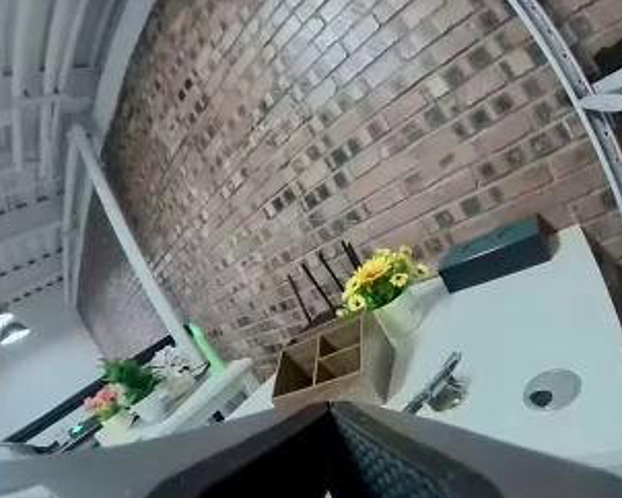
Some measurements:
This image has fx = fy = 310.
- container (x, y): (326, 352)
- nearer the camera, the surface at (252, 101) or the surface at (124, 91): The surface at (252, 101)
